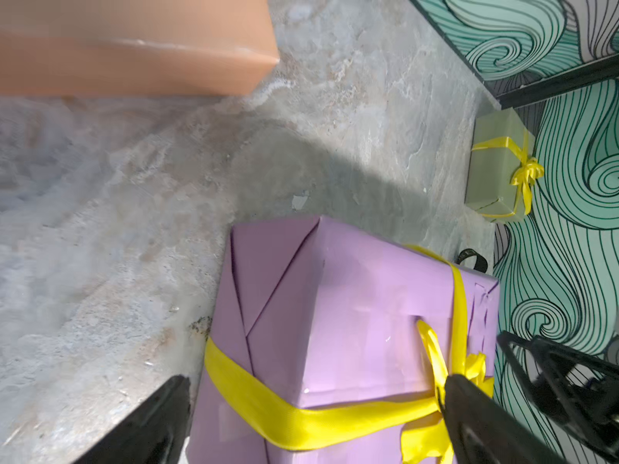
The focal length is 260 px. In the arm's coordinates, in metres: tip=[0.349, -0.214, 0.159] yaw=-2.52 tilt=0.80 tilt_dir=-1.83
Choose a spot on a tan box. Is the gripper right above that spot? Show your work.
Tan box: at (25, 47)
Where the gripper would land: (227, 323)
Gap right in the picture ~ -0.088 m
Gap up in the picture ~ 0.128 m
Picture right, in the arm's axes = (cos(yaw), sin(yaw)) = (cos(-2.52), sin(-2.52)) = (-0.813, -0.582)
Picture up, in the arm's axes = (-sin(yaw), cos(yaw)) = (0.582, -0.813)
Move = gap right * picture right + gap up * picture up = -0.088 * (-0.813, -0.582) + 0.128 * (0.582, -0.813) = (0.146, -0.053) m
New position = tip + move = (0.349, -0.214) + (0.146, -0.053) = (0.495, -0.267) m
Length of the move = sqrt(0.146**2 + (-0.053)**2) = 0.155 m
Lined up (within 0.02 m)? 0.155 >= 0.02, so no
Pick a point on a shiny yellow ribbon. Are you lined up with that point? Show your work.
Shiny yellow ribbon: at (296, 429)
Where the gripper would land: (227, 323)
Gap right in the picture ~ 0.005 m
Gap up in the picture ~ -0.028 m
Picture right, in the arm's axes = (cos(yaw), sin(yaw)) = (cos(-2.52), sin(-2.52)) = (-0.813, -0.582)
Picture up, in the arm's axes = (-sin(yaw), cos(yaw)) = (0.582, -0.813)
Move = gap right * picture right + gap up * picture up = 0.005 * (-0.813, -0.582) + (-0.028) * (0.582, -0.813) = (-0.020, 0.020) m
New position = tip + move = (0.349, -0.214) + (-0.020, 0.020) = (0.329, -0.194) m
Length of the move = sqrt((-0.020)**2 + 0.020**2) = 0.028 m
Lined up (within 0.02 m)? 0.028 >= 0.02, so no
